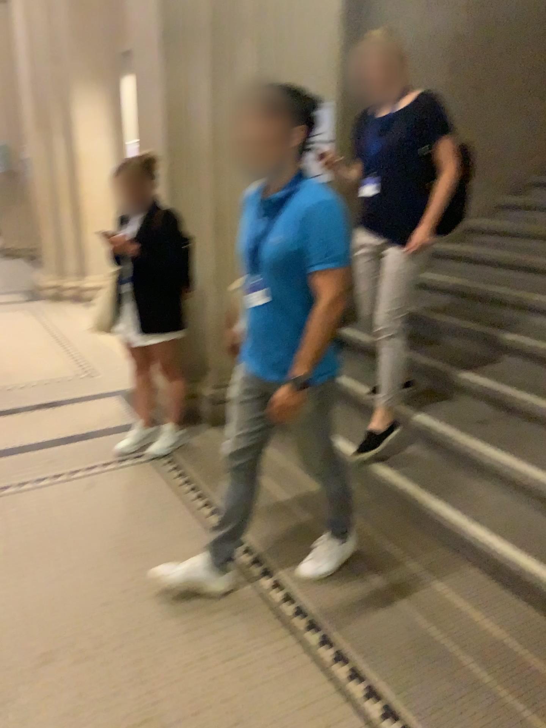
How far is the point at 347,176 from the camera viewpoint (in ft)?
8.87

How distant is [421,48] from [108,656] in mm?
4023

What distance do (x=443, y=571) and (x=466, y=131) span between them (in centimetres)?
331

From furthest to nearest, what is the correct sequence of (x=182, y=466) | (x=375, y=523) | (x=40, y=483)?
1. (x=182, y=466)
2. (x=40, y=483)
3. (x=375, y=523)

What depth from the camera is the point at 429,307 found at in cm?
375

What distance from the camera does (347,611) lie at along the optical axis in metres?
2.08

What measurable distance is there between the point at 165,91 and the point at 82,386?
2016 millimetres

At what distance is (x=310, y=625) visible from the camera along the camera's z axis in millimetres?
1997

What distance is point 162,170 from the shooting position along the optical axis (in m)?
3.49

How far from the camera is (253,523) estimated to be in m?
2.52

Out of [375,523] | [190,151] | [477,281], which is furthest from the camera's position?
[477,281]

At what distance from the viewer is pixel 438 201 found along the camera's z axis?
2711 mm

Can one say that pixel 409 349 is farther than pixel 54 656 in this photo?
Yes

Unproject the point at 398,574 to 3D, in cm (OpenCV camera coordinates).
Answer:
(48, 83, 228)

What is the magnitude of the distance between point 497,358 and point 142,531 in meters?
1.96

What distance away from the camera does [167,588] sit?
2174 millimetres

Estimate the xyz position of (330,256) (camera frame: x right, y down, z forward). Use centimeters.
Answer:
(18, -31, 188)

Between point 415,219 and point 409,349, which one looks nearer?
point 415,219

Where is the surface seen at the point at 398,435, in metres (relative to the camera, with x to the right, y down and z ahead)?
(0.61, 0.38, 2.90)

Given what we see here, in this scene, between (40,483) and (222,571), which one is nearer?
(222,571)

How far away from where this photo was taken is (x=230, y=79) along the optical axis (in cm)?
322

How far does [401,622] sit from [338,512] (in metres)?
0.49

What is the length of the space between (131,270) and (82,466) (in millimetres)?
1032
